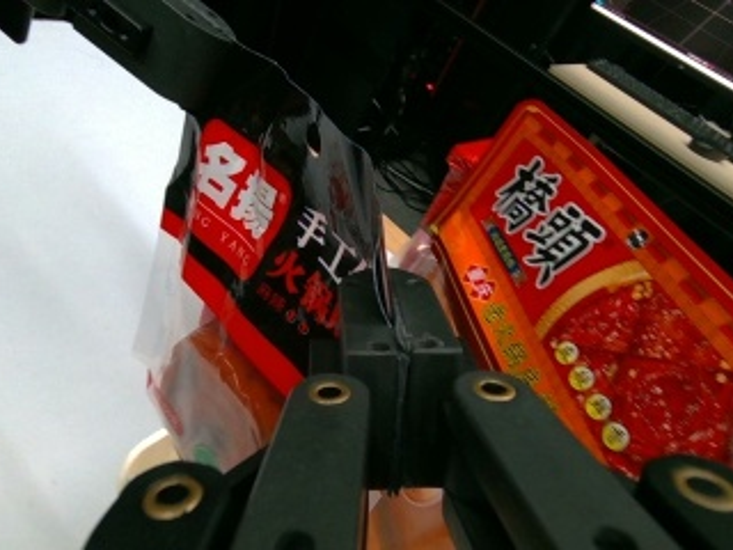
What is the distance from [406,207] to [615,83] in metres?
0.840

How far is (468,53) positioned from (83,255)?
192.7 centimetres

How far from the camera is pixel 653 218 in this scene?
0.615ft

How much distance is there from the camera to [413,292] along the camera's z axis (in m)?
0.102

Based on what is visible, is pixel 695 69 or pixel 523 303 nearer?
pixel 523 303

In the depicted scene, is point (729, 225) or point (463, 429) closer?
point (463, 429)

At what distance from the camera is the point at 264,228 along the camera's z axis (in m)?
0.120

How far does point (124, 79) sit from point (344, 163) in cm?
52.8

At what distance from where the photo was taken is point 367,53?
1638 mm

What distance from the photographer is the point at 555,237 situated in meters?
0.217

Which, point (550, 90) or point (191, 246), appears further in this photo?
point (550, 90)

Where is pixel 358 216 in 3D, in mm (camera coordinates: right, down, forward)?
(-2, -12, 104)

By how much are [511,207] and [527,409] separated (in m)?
0.189

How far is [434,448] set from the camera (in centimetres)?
8.2

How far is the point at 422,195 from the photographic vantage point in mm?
2080

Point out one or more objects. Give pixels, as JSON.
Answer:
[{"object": "black-and-red clear plastic pouch", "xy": [243, 276]}]

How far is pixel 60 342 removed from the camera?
0.297 metres

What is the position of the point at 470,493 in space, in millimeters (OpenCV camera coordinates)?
(15, 32, 73)
